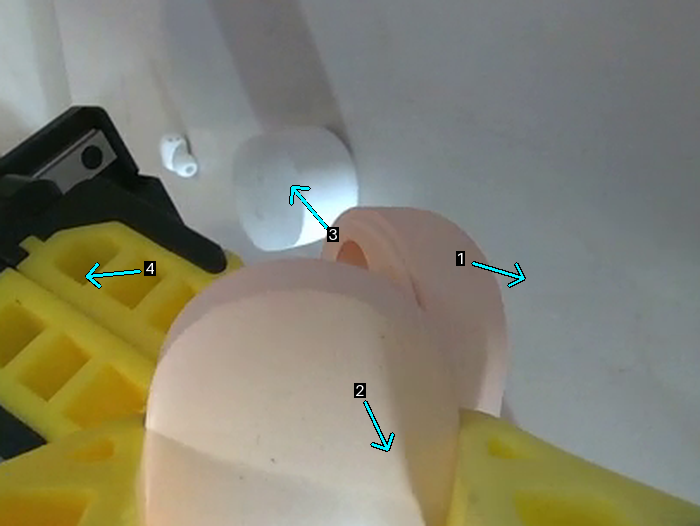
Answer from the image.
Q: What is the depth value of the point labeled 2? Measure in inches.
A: ~3.2 in.
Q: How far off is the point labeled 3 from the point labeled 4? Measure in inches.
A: ~3.8 in.
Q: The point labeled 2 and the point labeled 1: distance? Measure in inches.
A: ~4.0 in.
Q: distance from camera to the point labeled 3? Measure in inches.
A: ~8.4 in.
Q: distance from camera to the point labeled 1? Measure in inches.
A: ~6.9 in.
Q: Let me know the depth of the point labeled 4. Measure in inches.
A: ~4.9 in.
